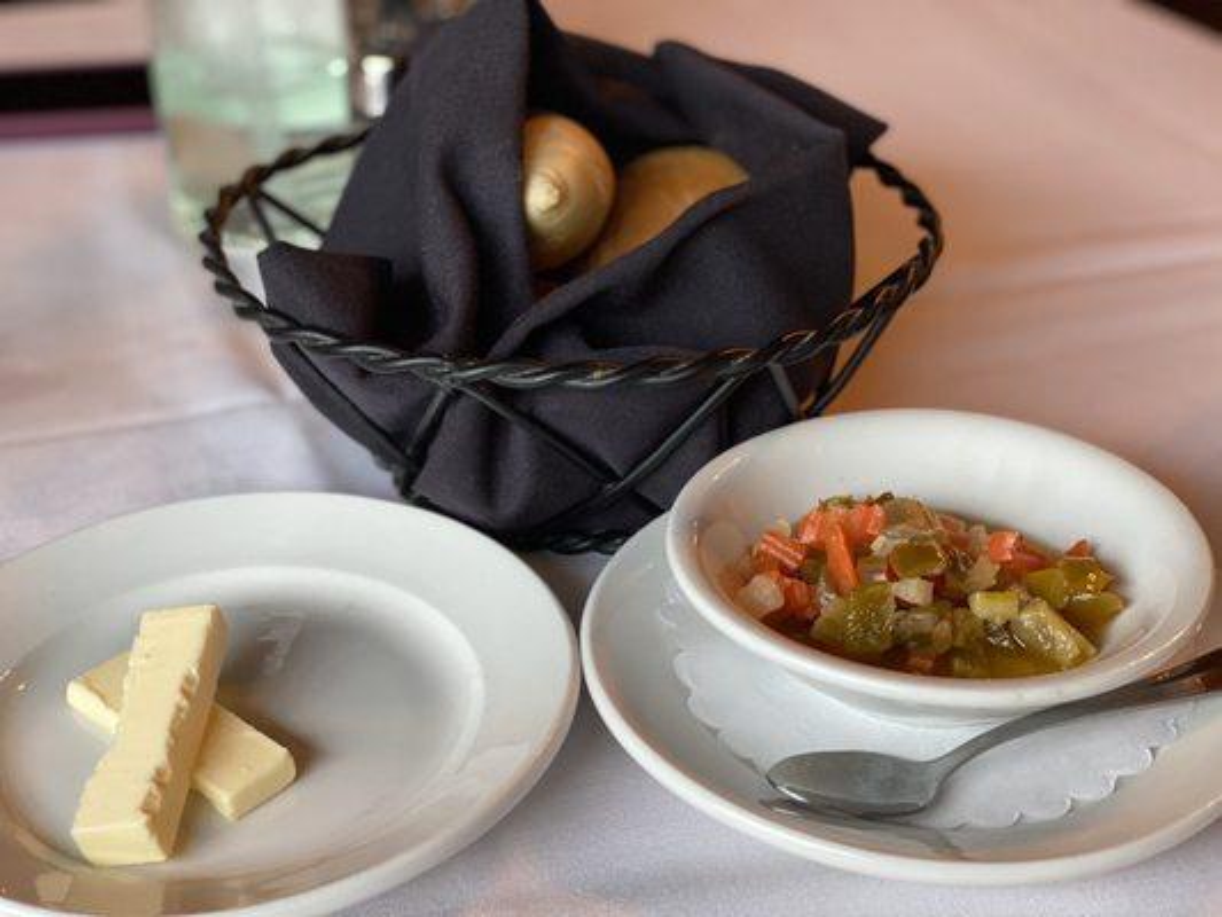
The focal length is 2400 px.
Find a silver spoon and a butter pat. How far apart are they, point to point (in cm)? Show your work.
Silver spoon: at (927, 778), depth ≈ 55.2 cm
Butter pat: at (154, 739), depth ≈ 55.6 cm
Difference across the image ≈ 17.8 cm
Depth difference = 55.6 − 55.2 = 0.4 cm
Straight-line distance = √(difference across the image² + depth difference²) = √(17.8² + 0.4²) = 17.8 cm
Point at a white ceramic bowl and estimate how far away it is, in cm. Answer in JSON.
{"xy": [970, 489], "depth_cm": 62.9}
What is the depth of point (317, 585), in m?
0.640
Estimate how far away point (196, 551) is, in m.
0.649
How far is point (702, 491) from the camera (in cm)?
60.1
